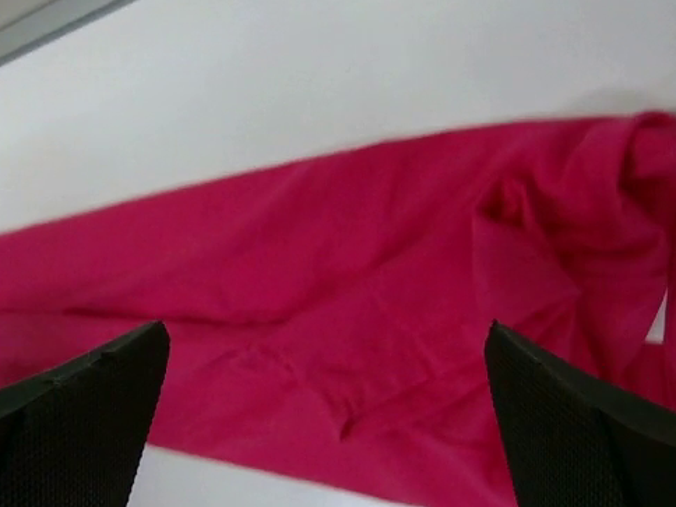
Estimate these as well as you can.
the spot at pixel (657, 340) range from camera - 9.4 inches
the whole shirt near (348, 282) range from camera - 12.1 inches
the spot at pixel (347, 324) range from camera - 12.1 inches
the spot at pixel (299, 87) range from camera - 12.8 inches
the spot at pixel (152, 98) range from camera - 15.1 inches
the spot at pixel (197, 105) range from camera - 14.3 inches
